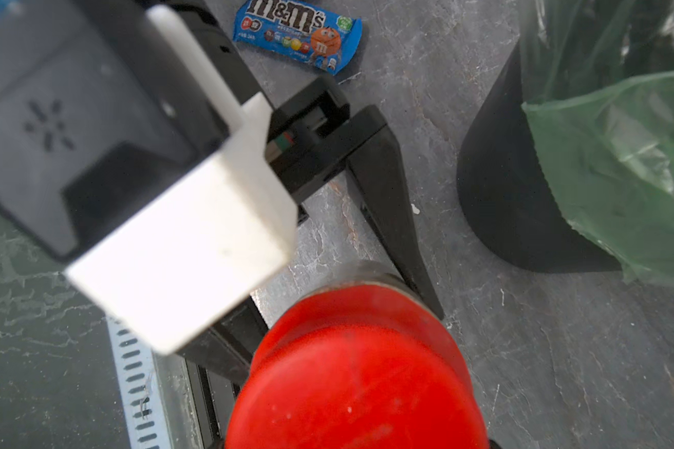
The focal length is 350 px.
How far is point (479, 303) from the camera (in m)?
0.335
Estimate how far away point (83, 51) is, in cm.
4.3
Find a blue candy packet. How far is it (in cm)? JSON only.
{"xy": [280, 24], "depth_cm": 35.1}
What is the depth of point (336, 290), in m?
0.104
